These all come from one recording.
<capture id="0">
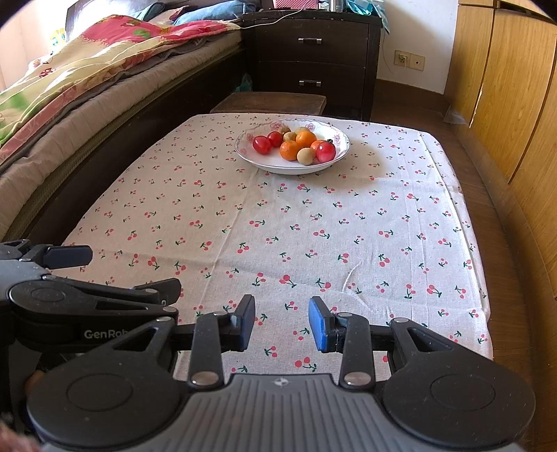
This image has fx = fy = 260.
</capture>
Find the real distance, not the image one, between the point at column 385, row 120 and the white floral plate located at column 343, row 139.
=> 85.7 cm
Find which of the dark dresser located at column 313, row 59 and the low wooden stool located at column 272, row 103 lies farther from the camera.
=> the dark dresser
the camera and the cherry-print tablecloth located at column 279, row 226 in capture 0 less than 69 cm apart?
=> yes
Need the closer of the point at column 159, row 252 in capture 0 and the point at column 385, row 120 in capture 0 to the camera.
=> the point at column 159, row 252 in capture 0
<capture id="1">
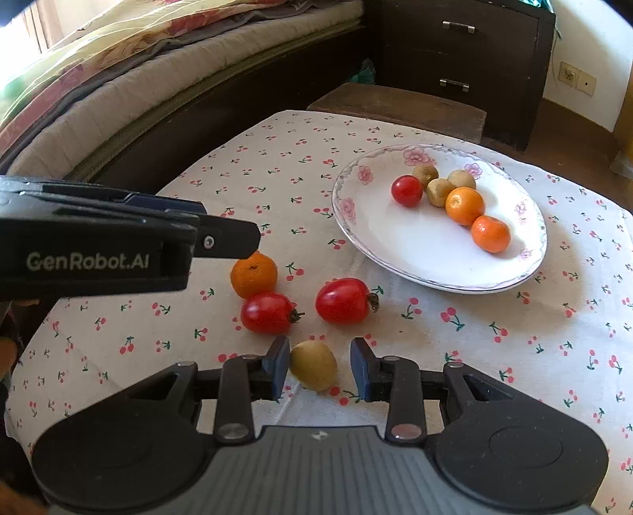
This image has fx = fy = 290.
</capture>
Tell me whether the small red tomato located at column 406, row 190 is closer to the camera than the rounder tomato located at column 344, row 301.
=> no
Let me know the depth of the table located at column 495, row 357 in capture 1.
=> 16.8 cm
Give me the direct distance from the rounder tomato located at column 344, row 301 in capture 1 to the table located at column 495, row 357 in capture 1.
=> 11.1 cm
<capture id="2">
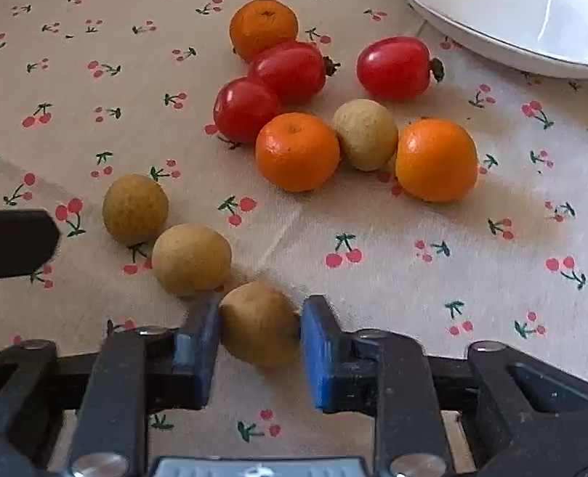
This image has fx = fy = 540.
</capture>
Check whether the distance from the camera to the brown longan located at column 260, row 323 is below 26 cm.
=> yes
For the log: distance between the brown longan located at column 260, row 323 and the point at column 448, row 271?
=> 9.2 cm
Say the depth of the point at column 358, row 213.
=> 21.8 cm
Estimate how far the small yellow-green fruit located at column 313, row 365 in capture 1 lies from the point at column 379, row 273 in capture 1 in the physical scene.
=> 10.9 cm
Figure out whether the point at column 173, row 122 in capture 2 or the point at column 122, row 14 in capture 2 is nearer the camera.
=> the point at column 173, row 122 in capture 2
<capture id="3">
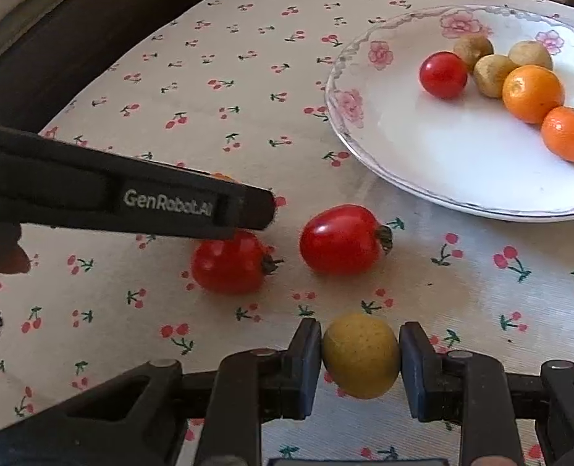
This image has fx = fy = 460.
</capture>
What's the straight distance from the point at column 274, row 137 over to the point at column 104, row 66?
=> 23.1 cm
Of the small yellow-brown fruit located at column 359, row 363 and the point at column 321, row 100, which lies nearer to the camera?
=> the small yellow-brown fruit located at column 359, row 363
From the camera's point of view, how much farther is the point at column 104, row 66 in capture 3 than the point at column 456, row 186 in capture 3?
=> 17.9 cm
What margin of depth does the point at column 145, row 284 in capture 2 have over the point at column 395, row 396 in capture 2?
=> 11.8 cm
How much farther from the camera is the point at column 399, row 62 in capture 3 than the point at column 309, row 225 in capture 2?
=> 5.3 cm
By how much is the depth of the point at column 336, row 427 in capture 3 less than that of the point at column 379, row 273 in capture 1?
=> 5.2 cm
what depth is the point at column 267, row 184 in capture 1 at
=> 29.9 cm
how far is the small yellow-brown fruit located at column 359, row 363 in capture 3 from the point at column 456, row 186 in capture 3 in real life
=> 12.1 cm
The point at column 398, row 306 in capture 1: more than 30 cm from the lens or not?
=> no
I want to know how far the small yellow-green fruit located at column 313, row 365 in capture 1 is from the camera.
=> 13.3 cm
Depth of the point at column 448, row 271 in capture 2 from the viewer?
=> 20.3 cm
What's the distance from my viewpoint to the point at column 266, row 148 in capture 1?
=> 35.0 cm
